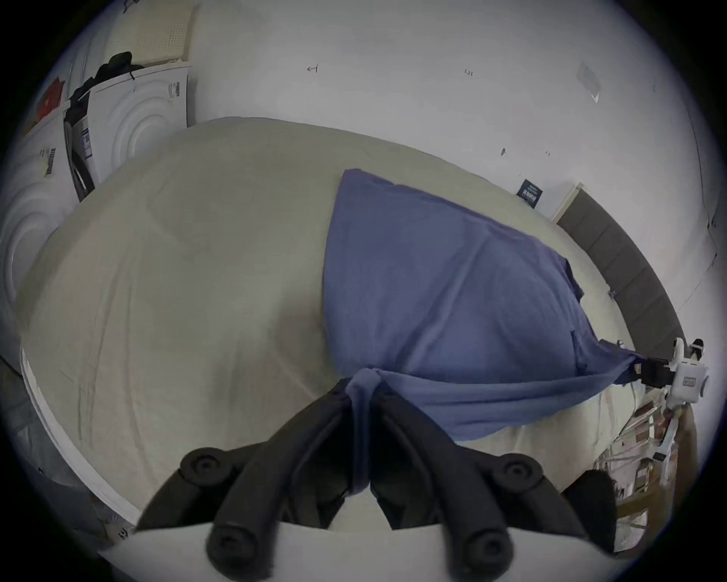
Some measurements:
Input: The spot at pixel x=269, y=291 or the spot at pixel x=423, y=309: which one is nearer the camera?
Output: The spot at pixel x=269, y=291.
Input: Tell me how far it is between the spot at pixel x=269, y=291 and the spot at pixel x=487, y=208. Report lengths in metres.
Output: 0.627 m.
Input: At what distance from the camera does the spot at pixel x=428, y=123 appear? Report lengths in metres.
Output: 0.745 m.
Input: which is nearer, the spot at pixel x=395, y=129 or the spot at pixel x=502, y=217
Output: The spot at pixel x=502, y=217.
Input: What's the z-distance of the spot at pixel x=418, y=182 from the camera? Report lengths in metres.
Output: 0.504 m.
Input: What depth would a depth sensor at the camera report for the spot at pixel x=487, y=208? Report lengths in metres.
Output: 0.546 m.
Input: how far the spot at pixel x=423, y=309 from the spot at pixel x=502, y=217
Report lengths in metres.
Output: 0.531 m.
